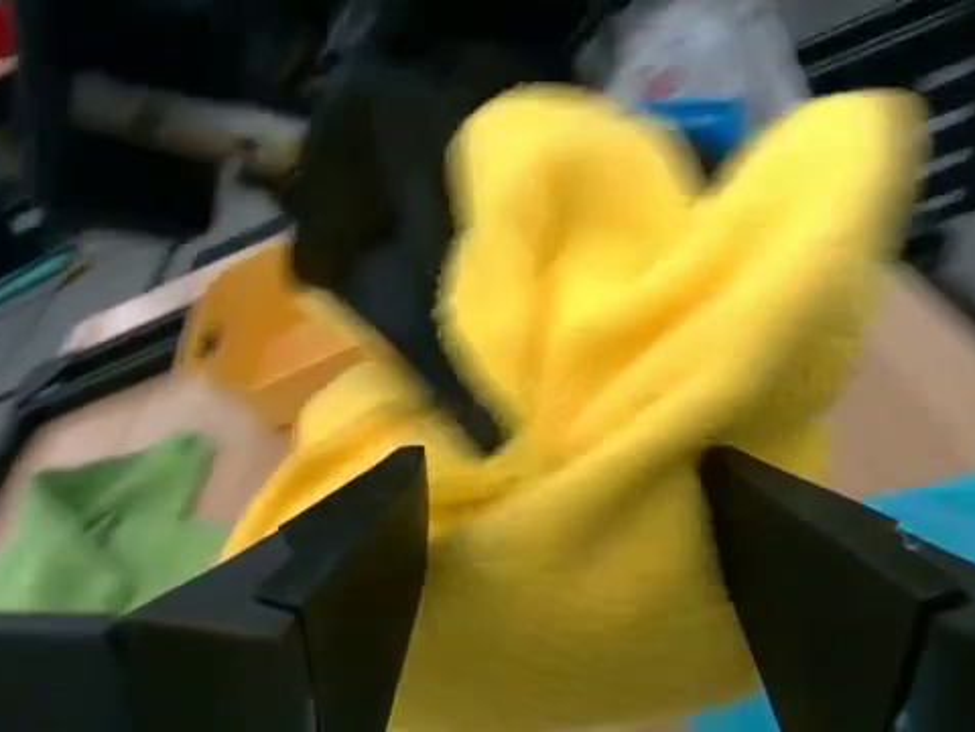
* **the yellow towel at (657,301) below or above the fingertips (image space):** above
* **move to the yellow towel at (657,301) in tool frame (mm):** right by 14, up by 30, forward by 8
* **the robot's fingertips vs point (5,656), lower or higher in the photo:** higher
